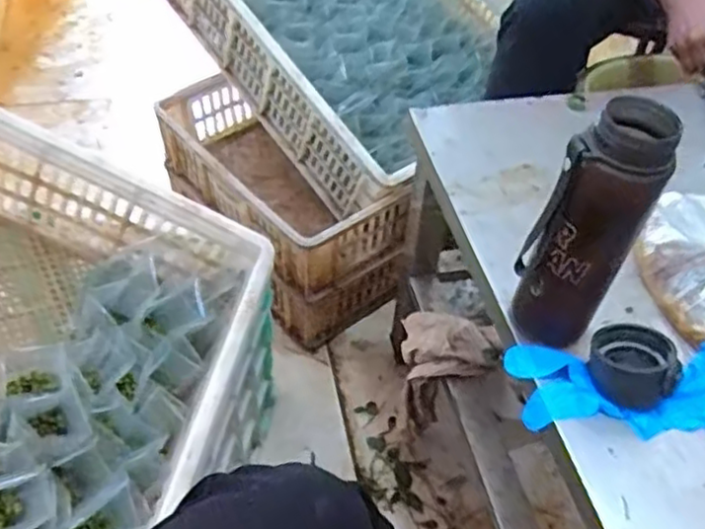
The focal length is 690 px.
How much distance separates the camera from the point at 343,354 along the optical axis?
109.6cm

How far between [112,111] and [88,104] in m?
0.058

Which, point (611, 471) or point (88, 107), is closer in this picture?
point (611, 471)

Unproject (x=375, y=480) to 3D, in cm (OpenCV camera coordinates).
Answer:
(3.2, 29.4, 94.5)

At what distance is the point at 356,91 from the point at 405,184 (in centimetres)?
17.7

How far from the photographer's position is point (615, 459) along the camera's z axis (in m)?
0.495

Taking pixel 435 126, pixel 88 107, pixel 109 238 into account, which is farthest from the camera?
pixel 88 107

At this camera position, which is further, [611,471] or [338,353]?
[338,353]

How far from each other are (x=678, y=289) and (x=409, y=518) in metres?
0.495

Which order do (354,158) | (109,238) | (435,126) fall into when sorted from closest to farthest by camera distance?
(435,126), (109,238), (354,158)

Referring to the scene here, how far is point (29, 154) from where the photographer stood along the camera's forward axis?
75.9 cm

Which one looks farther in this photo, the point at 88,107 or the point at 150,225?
the point at 88,107

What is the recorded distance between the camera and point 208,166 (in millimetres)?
1026

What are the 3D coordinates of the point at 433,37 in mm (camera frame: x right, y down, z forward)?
(133, -369, 1129)

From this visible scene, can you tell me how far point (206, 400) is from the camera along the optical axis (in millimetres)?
651

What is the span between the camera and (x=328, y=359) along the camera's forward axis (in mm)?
1064

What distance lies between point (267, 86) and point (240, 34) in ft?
0.310

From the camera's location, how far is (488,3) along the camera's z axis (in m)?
1.262

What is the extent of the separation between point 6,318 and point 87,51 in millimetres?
1129

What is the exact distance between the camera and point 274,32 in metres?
1.029

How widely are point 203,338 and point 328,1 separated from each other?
0.627 meters

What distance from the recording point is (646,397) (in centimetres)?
51.9

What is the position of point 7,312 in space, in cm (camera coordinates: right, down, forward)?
(-38.9, 5.4, 78.1)
